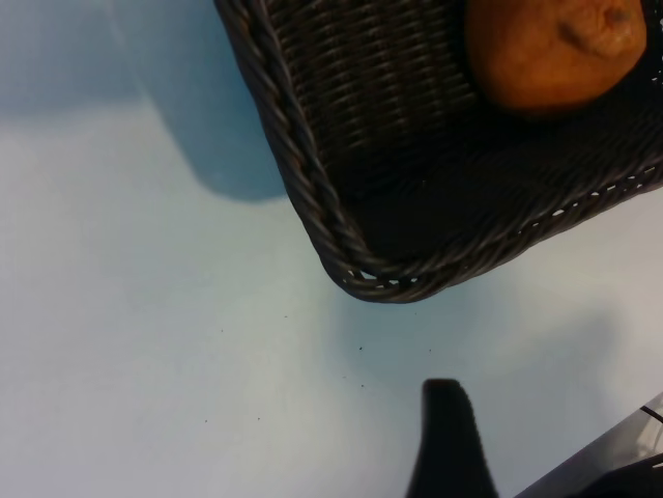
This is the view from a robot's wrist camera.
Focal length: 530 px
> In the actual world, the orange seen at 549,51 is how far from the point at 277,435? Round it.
32 centimeters
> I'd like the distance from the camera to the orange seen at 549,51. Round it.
32 centimeters
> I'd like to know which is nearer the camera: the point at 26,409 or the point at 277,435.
the point at 26,409
